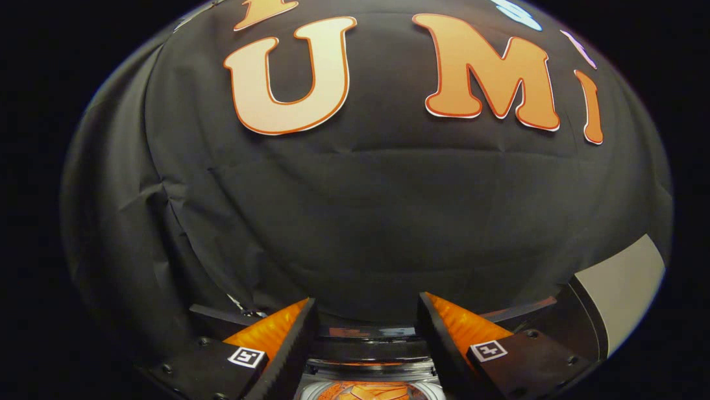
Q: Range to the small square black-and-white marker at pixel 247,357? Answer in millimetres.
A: About 56 mm.
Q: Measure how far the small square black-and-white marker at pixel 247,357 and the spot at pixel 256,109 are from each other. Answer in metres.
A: About 0.492 m.
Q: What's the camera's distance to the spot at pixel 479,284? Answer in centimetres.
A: About 53.3 cm.
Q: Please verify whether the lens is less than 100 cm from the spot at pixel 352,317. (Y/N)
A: Y.
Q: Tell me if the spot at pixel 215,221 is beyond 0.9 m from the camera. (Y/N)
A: N.
